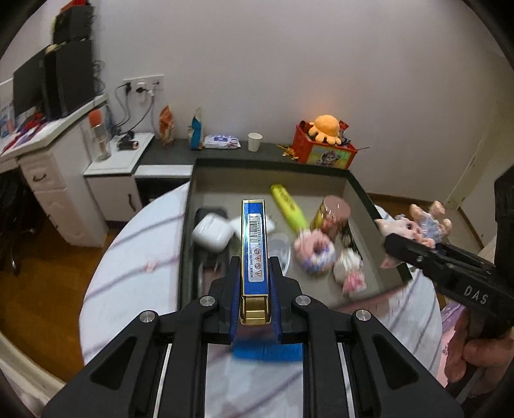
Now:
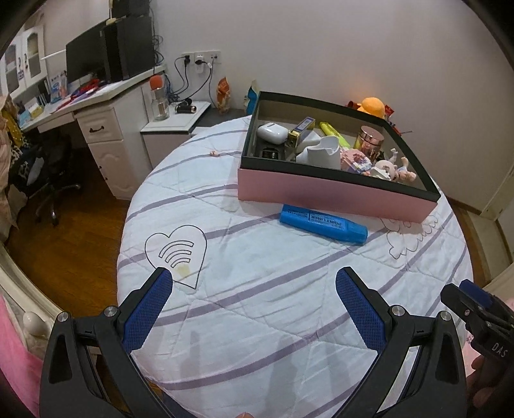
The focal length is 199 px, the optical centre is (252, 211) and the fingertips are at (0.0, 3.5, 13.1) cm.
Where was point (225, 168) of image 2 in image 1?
[161, 292]
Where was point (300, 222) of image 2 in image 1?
[255, 357]
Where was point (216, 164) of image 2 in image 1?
[152, 286]
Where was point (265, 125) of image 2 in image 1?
[203, 224]
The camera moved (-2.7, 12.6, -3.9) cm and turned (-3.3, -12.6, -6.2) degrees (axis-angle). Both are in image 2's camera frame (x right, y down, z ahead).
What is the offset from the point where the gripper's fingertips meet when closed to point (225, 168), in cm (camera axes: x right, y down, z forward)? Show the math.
Match in image 1: (161, 292)
Lens distortion: too large to triangulate
Depth by eye ~ 25.9 cm
Right of the camera = (x - centre x) * depth / focal length = (225 - 252) * 25.9 / 199 = -3.5 cm
Down from the camera = (y - centre y) * depth / focal length = (168 - 211) * 25.9 / 199 = -5.6 cm
Offset = (right, down, depth) - fingertips = (-3.5, -5.6, 25.9) - (0.0, 3.5, 13.1) = (-3.5, -9.1, 12.8) cm
If I closed now, would that point be between the fingertips? no
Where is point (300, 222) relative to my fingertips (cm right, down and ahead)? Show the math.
Match in image 1: (255, 357)
Lens distortion: too large to triangulate
Depth by eye ~ 20.3 cm
Right of the camera ~ 5.1 cm
Down from the camera ~ 1.2 cm
Offset = (right, down, depth) - fingertips = (5.1, 1.2, 20.3) - (0.0, 3.5, 13.1) = (5.1, -2.3, 7.2) cm
If I closed now, would that point be between the fingertips? no
